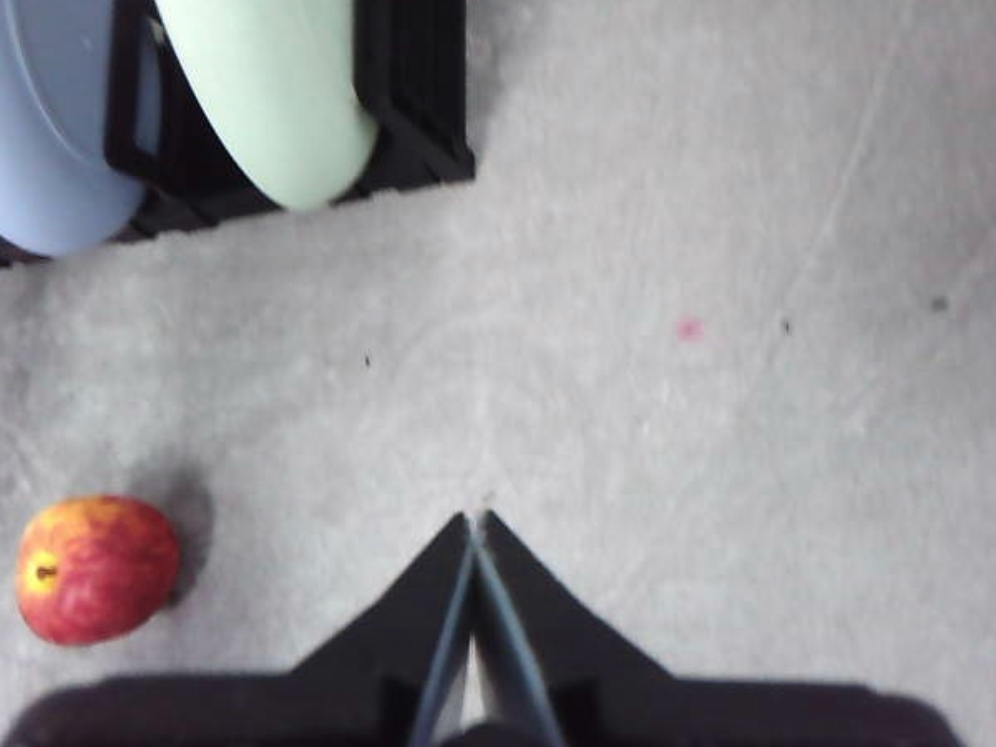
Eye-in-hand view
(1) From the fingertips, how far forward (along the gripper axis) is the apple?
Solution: 193 mm.
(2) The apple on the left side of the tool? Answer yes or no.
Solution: Yes.
